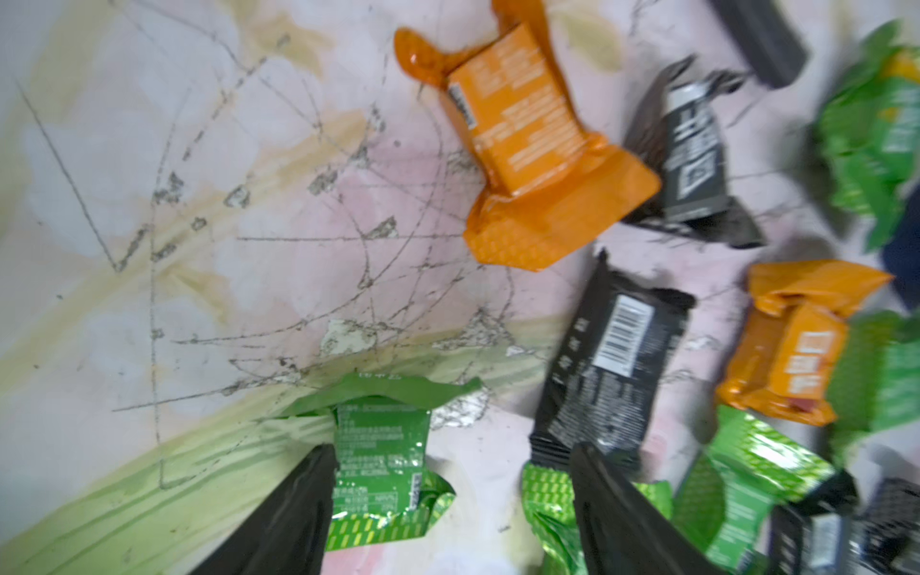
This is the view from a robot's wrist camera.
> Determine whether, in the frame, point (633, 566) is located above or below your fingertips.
Below.
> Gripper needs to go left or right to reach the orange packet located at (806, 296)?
Right.
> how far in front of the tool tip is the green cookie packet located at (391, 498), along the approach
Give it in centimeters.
0.6 centimeters.
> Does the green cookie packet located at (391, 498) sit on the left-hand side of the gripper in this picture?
Yes.
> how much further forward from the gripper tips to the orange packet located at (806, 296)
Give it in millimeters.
57 millimeters.
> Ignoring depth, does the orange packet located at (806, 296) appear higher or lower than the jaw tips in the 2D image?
Higher.
